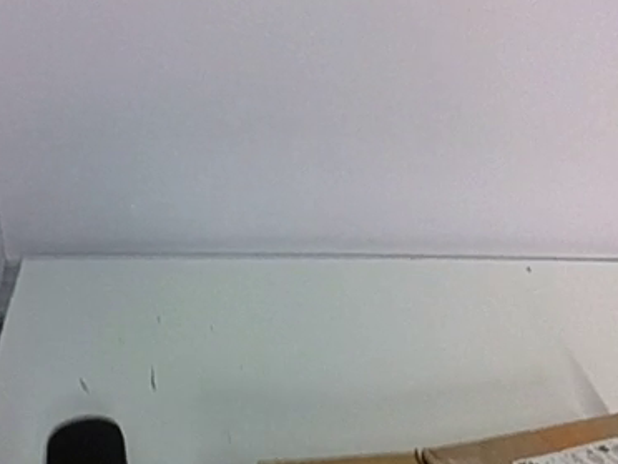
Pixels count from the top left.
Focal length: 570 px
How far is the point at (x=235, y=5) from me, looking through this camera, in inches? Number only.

20.3

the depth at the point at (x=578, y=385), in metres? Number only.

0.562

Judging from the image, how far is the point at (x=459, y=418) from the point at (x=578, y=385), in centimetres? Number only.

16.8

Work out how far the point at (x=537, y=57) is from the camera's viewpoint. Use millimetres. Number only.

621

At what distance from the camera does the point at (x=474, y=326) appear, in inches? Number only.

24.3

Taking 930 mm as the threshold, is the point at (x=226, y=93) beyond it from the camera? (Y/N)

N

